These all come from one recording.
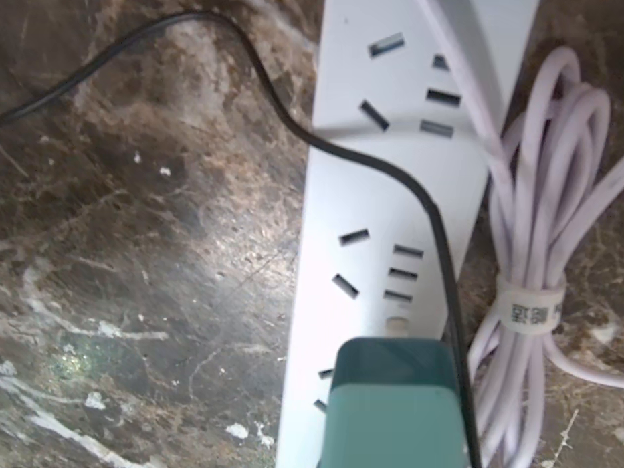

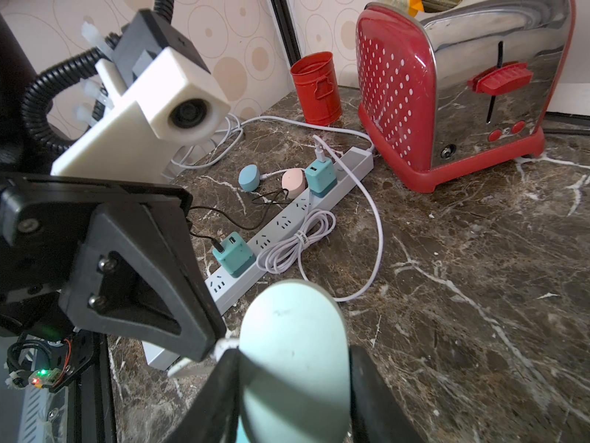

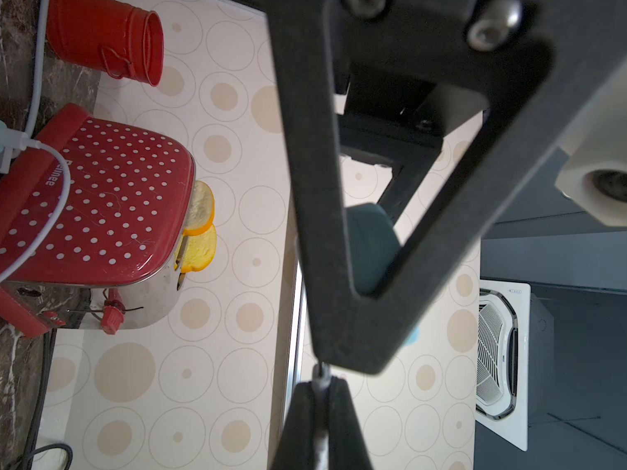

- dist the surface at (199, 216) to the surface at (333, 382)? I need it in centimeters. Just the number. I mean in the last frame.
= 37.7
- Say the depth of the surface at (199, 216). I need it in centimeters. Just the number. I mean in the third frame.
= 41.5
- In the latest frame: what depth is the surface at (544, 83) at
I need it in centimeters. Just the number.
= 4.3
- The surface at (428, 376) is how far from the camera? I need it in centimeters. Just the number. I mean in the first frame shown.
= 8.5
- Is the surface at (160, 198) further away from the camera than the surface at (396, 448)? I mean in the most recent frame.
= no
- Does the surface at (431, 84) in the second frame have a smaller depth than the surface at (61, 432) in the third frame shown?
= yes
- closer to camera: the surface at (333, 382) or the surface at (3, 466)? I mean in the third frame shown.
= surface at (333, 382)
